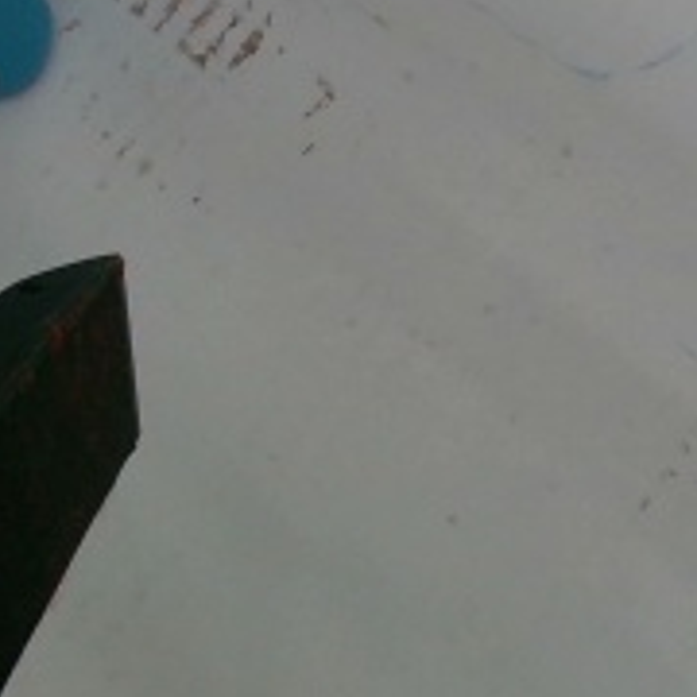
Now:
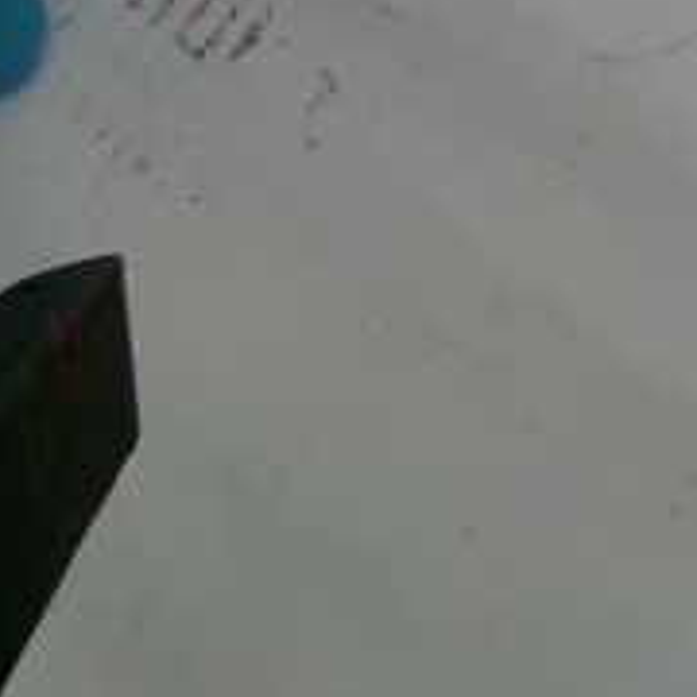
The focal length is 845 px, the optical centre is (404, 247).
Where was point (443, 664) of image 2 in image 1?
[427, 642]
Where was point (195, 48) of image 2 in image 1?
[197, 54]
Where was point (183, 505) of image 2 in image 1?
[183, 492]
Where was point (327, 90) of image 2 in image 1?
[323, 98]
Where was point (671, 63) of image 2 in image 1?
[651, 78]
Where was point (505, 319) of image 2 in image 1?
[490, 319]
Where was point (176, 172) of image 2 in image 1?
[177, 174]
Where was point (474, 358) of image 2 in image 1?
[460, 355]
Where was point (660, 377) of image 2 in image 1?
[634, 376]
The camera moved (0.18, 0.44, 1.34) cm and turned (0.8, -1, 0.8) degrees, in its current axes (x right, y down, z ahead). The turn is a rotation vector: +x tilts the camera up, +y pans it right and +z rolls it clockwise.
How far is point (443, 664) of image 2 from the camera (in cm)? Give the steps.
Same point in image 1: (427, 642)
Lens distortion: small
Corrected for the turn = (427, 642) rotated by (-0.8, 1, -0.8) degrees = (448, 656)
Shift in y = 656 - 664 = -8 px, too small to triangulate
Depth ~ 22.6 cm
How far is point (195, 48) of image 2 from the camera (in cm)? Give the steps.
Same point in image 1: (197, 54)
Lens distortion: small
Corrected for the turn = (197, 54) rotated by (-0.8, 1, -0.8) degrees = (211, 70)
Shift in y = 70 - 48 = 22 px
Pixels from centre = 70 - 247 = -177 px
Depth = (focal length * move down - pixels from centre * move ahead) / shift = (845 * 0.44 - (-177) * 1.34) / 22 = (371.8 - (-237.18)) / 22 = 608.98 / 22 = 27.7 cm
